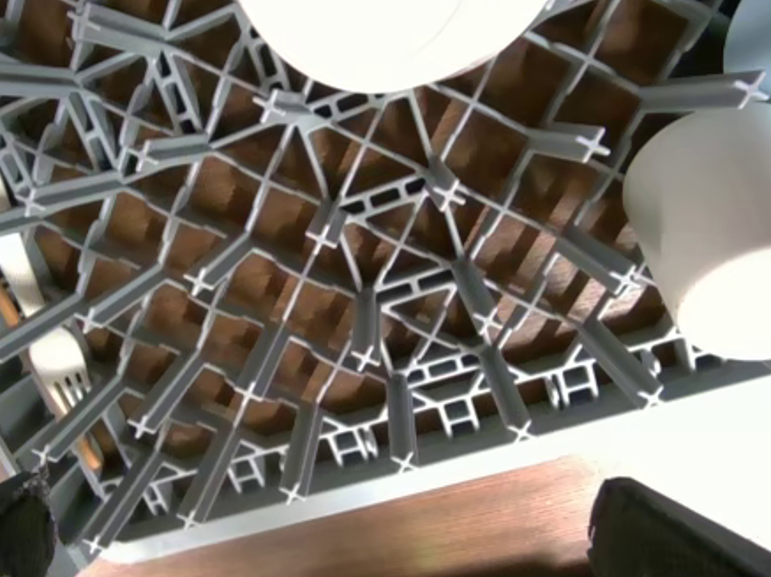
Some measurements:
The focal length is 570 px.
Query: Which way does the white fork at [59, 367] slide in the picture if it's pulled toward the white cup at [734, 202], left or right?
(1) left
(2) right
Result: (2) right
Query: If the camera fired its flash, would the white cup at [734, 202] catch less of that light than the white fork at [59, 367]?
(1) no
(2) yes
Result: (1) no
Query: Where would you grab the white fork at [59, 367], its left or right side, to pull it in toward the middle of the image?
(1) right
(2) left
Result: (1) right
Query: Should someone behind the camera, looking the same way, grab the white cup at [734, 202] with their left or right hand if they want to reach across their body?
(1) left
(2) right
Result: (1) left
Query: If you ran a tape measure from the lens to each object, which of the white cup at [734, 202] or the white fork at [59, 367] would give the smaller reading?
(1) the white fork
(2) the white cup
Result: (2) the white cup
